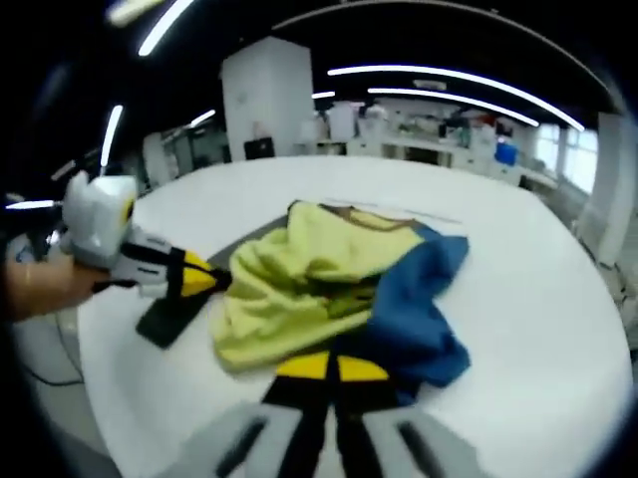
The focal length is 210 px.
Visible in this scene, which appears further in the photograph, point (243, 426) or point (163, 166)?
point (163, 166)

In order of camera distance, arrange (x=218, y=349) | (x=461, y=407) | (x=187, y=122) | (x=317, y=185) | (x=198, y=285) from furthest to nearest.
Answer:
(x=187, y=122), (x=317, y=185), (x=198, y=285), (x=218, y=349), (x=461, y=407)

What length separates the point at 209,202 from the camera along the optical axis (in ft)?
1.802

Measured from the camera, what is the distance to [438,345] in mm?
110

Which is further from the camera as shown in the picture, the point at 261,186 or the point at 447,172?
the point at 447,172

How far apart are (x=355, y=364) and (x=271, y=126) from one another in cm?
286.9

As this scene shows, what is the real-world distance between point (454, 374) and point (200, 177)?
141.1cm

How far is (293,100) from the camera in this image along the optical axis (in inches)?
92.17

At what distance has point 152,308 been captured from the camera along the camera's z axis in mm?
204

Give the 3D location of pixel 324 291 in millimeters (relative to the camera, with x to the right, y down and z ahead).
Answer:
(-3, 30, 188)

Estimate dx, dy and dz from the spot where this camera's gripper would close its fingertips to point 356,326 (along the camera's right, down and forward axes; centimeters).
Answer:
(1.3, 0.1, 3.9)

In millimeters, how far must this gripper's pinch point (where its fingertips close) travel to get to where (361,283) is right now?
71

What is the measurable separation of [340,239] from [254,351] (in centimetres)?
13.3

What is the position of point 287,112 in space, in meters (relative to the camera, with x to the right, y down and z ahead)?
(-0.556, -2.034, 2.347)

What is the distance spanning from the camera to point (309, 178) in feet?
2.080

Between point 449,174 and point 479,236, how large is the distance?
521mm

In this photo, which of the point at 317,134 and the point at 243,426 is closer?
the point at 243,426

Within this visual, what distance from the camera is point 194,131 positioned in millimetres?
3618

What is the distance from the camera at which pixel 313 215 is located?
25.4cm

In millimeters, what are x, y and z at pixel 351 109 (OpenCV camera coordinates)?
(267, -1687, 1912)

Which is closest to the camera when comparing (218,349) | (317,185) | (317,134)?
(218,349)

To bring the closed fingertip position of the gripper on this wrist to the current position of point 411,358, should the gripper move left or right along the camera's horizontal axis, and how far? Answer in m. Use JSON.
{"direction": "right", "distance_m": 0.043}

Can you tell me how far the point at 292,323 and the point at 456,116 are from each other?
256.80 inches

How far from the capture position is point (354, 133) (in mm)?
2097

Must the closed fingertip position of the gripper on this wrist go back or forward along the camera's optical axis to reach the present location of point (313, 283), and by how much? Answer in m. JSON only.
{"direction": "forward", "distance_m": 0.059}

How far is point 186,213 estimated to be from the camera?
502mm

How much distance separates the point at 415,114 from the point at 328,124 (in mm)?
3883
